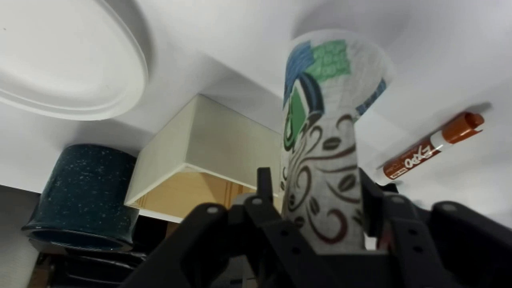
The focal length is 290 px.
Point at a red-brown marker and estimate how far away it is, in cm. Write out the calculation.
Position in the image: (432, 146)
Endpoints: (382, 171), (482, 116)
Size in the image = √((482 - 382)² + (171 - 116)²) = 114 px
Physical size ≈ 10.5 cm
Distance = focal length · physical size / size in the image = 290 · 10.5 / 114 = 26.7 cm
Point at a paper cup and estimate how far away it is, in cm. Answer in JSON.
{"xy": [321, 155], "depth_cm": 14.4}
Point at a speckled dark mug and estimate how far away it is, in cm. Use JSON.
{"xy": [88, 191], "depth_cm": 29.3}
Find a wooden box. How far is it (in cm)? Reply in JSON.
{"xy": [235, 140], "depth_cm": 24.3}
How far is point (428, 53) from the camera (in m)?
0.19
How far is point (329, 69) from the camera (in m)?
0.17
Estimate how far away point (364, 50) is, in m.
0.18
